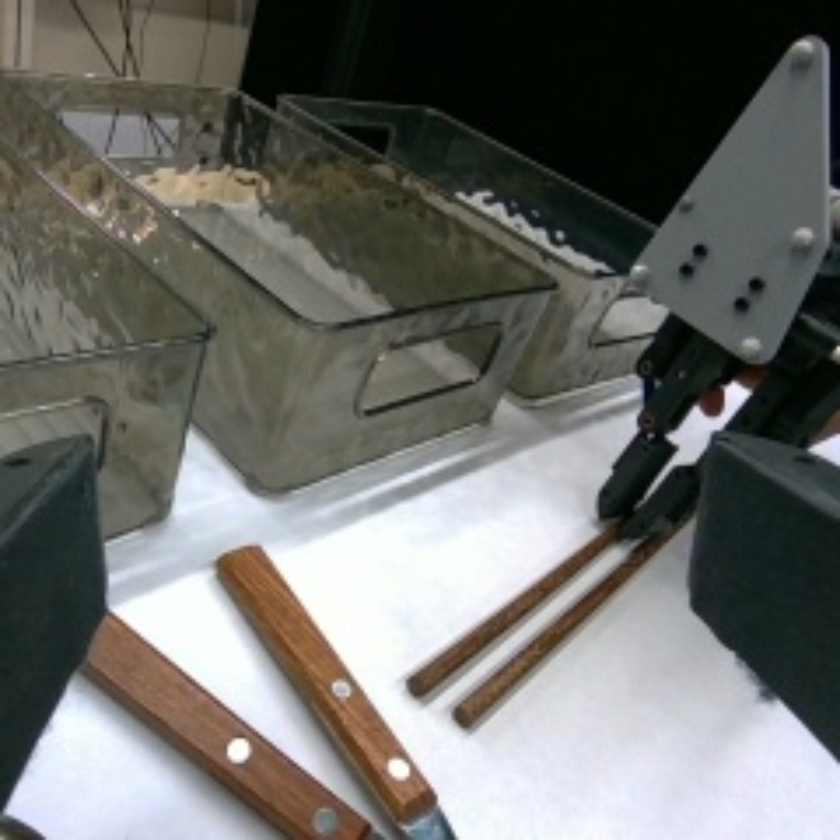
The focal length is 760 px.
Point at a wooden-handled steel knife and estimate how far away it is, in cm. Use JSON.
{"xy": [124, 666], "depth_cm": 20.3}
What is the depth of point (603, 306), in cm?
38.4
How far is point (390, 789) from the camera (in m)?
0.19
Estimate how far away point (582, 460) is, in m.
0.38
